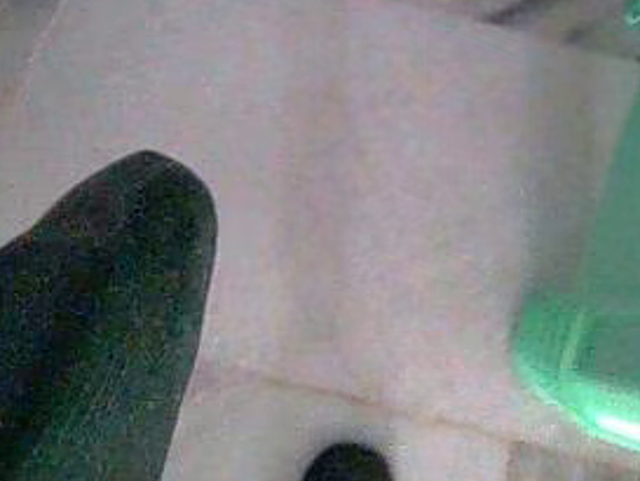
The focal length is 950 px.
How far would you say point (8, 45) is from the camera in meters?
0.724

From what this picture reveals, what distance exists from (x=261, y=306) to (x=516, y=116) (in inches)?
9.25

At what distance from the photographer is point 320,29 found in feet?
2.340

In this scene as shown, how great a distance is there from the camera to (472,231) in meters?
0.699

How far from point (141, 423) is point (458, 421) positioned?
0.630m

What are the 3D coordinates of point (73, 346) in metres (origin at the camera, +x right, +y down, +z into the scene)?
(-0.017, 0.007, 0.072)

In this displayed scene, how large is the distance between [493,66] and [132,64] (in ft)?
0.887

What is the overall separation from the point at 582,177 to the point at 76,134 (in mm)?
376

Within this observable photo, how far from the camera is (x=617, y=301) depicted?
54.9 centimetres

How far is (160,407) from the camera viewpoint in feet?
0.304

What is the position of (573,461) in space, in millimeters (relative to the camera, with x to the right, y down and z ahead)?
(184, 159, 691)

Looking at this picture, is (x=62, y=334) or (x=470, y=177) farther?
(x=470, y=177)

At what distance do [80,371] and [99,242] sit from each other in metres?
0.013

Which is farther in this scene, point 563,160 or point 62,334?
point 563,160

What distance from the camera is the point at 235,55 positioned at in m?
0.716

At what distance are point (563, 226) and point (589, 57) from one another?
13.3 centimetres

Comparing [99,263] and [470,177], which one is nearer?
[99,263]

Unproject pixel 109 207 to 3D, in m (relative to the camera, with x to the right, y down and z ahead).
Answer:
(-0.018, -0.003, 0.088)

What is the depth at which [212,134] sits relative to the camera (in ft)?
2.341

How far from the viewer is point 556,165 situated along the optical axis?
70.0 cm

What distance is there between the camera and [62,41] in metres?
0.723
